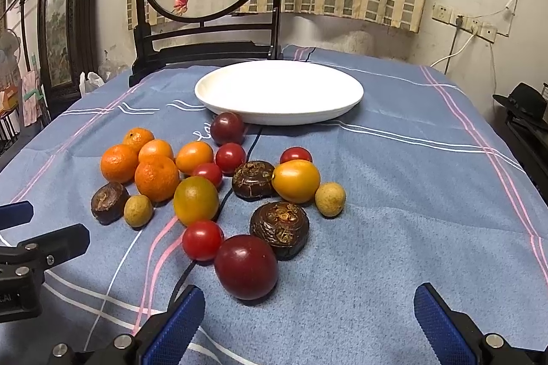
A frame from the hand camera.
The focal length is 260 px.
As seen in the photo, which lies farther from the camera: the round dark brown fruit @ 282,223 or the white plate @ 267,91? It would be the white plate.
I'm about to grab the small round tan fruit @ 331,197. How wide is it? I'd say 0.025 metres.
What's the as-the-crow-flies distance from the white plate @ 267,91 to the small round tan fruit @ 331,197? Just about 0.275 metres.
